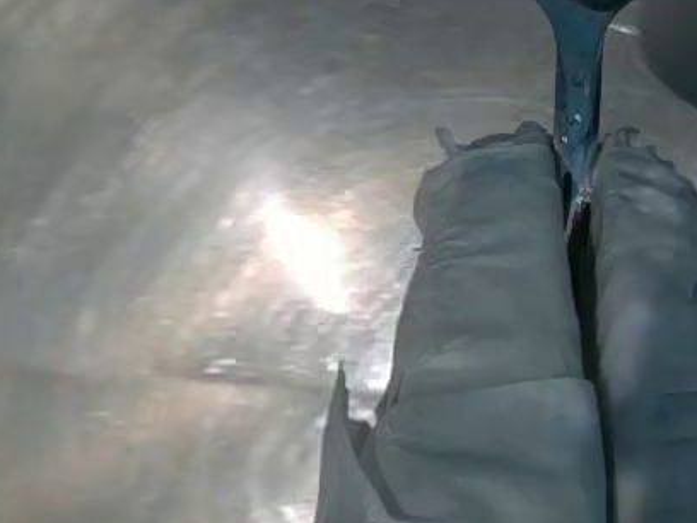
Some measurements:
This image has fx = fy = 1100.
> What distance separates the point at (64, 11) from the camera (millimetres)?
269 millimetres
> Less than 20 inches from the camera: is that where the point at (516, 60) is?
Yes
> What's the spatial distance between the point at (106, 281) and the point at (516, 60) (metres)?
0.107 metres
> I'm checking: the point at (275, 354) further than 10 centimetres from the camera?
Yes
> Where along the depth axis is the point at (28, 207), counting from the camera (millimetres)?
268 millimetres
